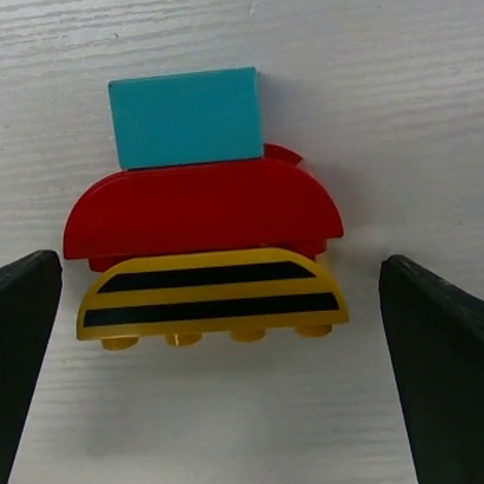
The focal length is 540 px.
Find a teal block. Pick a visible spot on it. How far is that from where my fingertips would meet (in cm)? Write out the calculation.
Where the fingertips would meet: at (215, 264), depth ≈ 14.9 cm
Teal block: at (186, 118), depth ≈ 11.2 cm
Forward = object depth − fingertip depth = 11.2 − 14.9 = -3.7 cm
Right of the fingertips ≈ -0.5 cm
Down from the fingertips ≈ -3.4 cm
Distance = √(forward² + right² + down²) = √((-3.7)² + (-0.5)² + (-3.4)²) = 5.0 cm
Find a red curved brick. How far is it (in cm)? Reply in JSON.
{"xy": [200, 211], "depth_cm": 11.5}
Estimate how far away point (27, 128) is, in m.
0.145
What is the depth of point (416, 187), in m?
0.143
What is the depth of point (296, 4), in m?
0.135
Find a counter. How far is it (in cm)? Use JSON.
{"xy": [463, 14], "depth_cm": 13.3}
